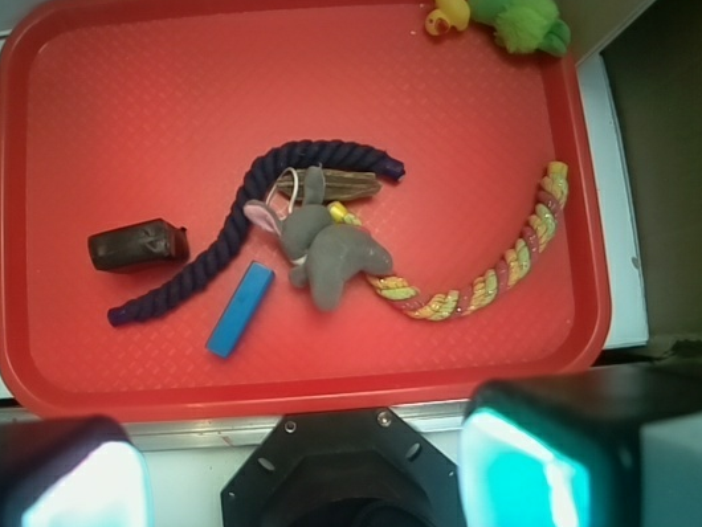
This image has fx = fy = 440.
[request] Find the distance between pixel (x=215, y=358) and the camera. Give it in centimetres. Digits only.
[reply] 28.1
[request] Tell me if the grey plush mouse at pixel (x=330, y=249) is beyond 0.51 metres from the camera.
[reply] No
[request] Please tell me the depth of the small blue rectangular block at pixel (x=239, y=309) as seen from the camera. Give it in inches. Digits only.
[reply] 10.5
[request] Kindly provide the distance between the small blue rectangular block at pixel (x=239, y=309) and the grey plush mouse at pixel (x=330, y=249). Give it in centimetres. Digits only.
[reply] 6.9
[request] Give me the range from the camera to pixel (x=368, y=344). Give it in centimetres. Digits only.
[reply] 29.3
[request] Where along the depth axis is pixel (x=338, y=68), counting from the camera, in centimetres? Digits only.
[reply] 31.7
